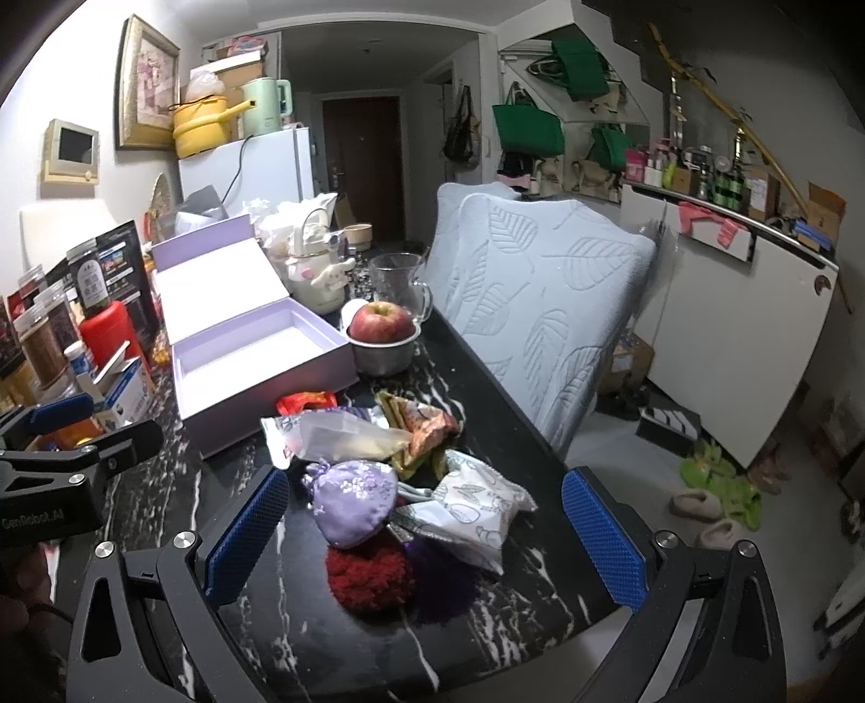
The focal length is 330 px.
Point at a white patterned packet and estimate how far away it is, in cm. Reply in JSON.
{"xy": [470, 514], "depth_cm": 21.0}
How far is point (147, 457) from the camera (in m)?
0.11
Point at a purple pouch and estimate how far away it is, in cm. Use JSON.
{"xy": [352, 496], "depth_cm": 19.5}
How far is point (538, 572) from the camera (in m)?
0.21
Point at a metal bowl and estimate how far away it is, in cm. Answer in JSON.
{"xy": [373, 359], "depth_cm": 39.3}
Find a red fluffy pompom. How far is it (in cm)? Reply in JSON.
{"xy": [371, 577], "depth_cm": 17.3}
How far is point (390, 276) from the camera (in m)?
0.46
